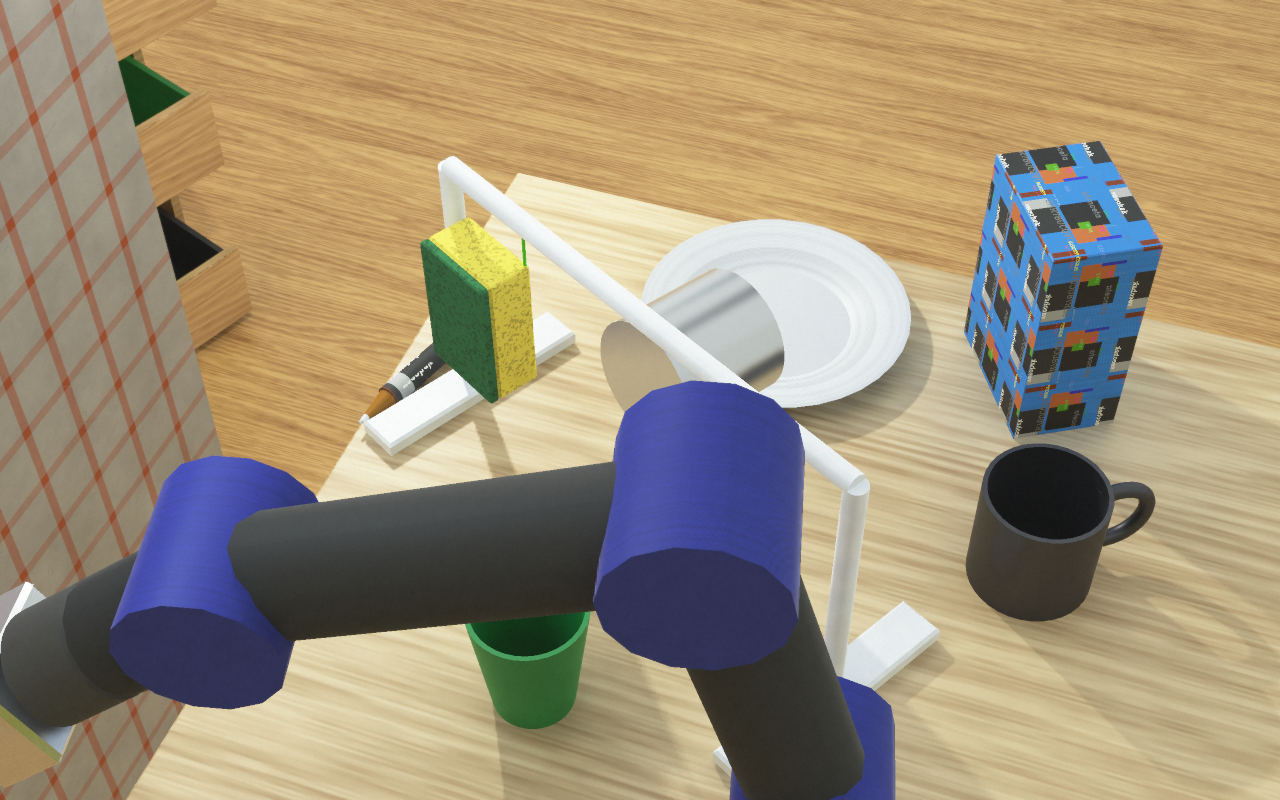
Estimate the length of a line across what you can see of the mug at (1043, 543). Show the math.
True size ≈ 10.8 cm
Opposite edges: (1009, 616), (1085, 457)
Apparent size = √((1085 − 1009)² + (616 − 457)²) = 176 px
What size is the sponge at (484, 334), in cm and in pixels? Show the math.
True size ≈ 11.6 cm
Opposite edges: (469, 218), (493, 402)
Apparent size = √((493 − 469)² + (402 − 218)²) = 186 px
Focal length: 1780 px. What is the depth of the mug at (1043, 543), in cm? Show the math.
Depth = focal length × true size ÷ apparent size = 1780 × 10.8 ÷ 176 = 109.2 cm
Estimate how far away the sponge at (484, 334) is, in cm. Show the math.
Depth = focal length × true size ÷ apparent size = 1780 × 11.6 ÷ 186 = 111.0 cm
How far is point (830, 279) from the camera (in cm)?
128.7
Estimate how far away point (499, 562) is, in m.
0.72
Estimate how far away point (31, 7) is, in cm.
133.7
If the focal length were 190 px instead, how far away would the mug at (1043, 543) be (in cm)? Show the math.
Depth = focal length × true size ÷ apparent size = 190 × 10.8 ÷ 176 = 11.7 cm
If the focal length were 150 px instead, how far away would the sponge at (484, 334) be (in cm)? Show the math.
Depth = focal length × true size ÷ apparent size = 150 × 11.6 ÷ 186 = 9.4 cm
